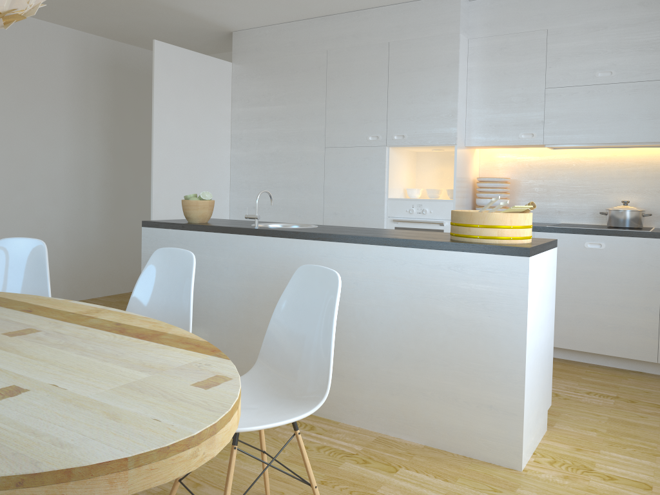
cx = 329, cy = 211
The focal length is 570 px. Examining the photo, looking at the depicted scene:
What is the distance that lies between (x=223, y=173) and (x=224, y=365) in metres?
4.25

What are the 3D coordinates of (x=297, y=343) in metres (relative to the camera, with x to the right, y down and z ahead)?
(-0.12, 0.47, 2.02)

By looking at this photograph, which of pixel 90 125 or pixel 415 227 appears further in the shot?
pixel 90 125

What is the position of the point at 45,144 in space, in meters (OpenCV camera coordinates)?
(-2.70, -0.63, 5.41)

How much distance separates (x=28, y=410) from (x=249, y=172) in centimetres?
446

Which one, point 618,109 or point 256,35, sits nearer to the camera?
point 618,109

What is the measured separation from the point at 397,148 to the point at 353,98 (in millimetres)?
570

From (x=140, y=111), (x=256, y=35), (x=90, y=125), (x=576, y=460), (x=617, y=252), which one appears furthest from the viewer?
(x=140, y=111)

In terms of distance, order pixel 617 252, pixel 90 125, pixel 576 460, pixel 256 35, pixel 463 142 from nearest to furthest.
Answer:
pixel 576 460 → pixel 617 252 → pixel 463 142 → pixel 256 35 → pixel 90 125

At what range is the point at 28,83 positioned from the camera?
207 inches

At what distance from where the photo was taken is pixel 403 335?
8.82 feet

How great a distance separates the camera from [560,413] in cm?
307

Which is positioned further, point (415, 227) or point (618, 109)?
point (415, 227)

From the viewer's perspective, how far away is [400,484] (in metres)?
2.28

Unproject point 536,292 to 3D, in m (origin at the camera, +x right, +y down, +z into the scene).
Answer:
(0.91, 0.36, 2.52)

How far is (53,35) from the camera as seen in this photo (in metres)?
5.44

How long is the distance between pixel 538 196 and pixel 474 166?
0.57m

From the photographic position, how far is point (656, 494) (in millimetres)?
2253

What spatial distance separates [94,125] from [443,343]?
4629mm

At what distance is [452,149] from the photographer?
15.7 feet

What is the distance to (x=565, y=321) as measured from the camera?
13.1 ft

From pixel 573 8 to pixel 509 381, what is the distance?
295cm

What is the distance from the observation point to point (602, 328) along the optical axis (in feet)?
12.7
